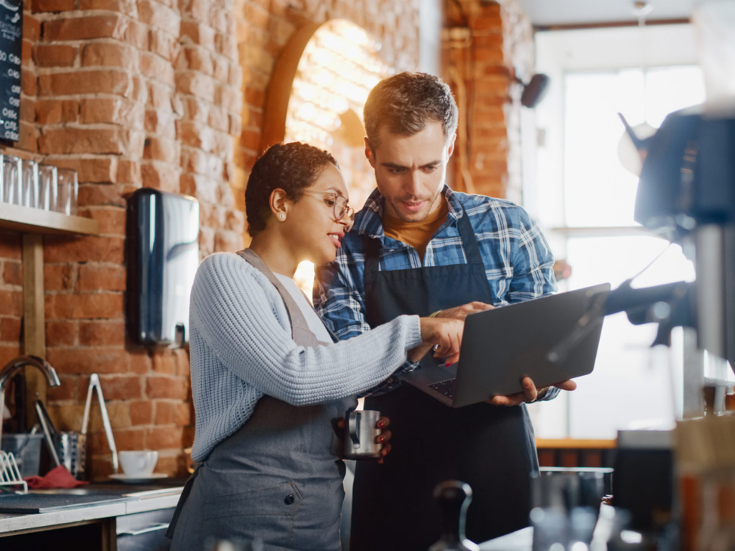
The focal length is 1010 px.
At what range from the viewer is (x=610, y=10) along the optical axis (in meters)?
6.98

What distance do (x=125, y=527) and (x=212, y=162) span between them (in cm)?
135

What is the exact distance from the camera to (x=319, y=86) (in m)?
4.00

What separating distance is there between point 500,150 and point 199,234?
11.4 ft

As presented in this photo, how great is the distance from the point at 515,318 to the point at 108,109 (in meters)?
1.60

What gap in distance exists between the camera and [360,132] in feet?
14.4

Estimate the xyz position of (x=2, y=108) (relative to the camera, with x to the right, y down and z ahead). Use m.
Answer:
(-1.07, -0.49, 2.89)

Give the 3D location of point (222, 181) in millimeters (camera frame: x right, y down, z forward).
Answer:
(-494, -319, 3410)

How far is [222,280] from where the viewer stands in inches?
68.1

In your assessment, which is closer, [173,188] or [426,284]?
[426,284]

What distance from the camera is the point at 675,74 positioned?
7911mm

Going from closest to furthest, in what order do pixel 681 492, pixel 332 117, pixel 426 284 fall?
1. pixel 681 492
2. pixel 426 284
3. pixel 332 117

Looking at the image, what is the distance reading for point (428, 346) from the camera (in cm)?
190

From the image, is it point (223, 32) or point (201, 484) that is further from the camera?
point (223, 32)

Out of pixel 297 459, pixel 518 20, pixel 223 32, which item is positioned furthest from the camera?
pixel 518 20

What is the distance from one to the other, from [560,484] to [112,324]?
2171 mm

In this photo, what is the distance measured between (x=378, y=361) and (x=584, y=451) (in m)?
3.83

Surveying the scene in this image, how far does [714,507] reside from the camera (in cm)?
77

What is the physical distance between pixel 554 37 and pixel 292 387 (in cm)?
626

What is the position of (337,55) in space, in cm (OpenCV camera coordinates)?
(-13, -90, 414)

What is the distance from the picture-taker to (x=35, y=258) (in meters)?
2.96

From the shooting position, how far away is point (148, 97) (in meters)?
3.09

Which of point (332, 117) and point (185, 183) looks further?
point (332, 117)
